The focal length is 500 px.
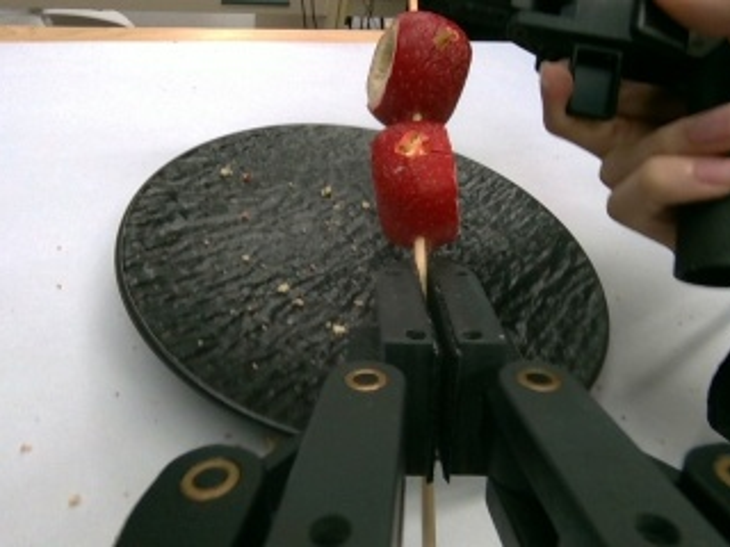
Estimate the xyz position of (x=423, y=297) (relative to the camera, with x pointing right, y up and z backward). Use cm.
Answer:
(1.1, -0.5, -9.4)

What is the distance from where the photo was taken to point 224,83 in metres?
0.360

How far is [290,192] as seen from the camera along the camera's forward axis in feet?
0.827

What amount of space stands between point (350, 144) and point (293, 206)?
64 millimetres

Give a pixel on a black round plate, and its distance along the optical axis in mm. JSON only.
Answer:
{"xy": [229, 263], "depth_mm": 205}

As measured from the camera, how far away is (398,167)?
10.4cm

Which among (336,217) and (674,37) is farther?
(336,217)

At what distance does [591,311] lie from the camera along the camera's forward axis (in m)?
0.211

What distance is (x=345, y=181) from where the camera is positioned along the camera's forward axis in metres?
0.269

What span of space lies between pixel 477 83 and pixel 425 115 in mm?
386

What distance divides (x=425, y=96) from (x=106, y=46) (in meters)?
0.355

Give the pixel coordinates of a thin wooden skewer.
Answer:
(418,260)

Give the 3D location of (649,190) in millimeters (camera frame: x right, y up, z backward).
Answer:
(88, 26, -152)

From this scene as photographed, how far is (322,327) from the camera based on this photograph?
191 mm

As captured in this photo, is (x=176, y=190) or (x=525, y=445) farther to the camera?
(x=176, y=190)

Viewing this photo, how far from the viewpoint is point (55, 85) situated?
0.313 m

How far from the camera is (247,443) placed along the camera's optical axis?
161 millimetres

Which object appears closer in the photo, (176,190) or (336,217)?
(176,190)

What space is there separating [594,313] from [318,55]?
0.341 meters
